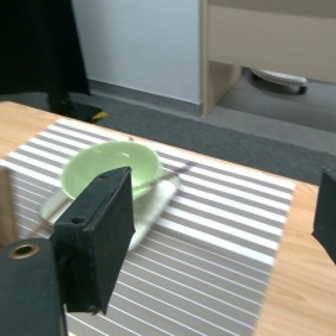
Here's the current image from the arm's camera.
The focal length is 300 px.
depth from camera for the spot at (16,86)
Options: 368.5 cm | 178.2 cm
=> 178.2 cm
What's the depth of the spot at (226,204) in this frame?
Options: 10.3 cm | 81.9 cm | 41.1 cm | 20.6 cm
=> 41.1 cm
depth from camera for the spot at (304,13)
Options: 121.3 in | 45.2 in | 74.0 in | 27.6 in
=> 45.2 in
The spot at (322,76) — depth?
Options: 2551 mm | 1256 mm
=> 1256 mm
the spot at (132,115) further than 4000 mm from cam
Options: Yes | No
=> No
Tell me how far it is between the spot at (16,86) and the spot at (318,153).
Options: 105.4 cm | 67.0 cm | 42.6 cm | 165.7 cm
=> 165.7 cm
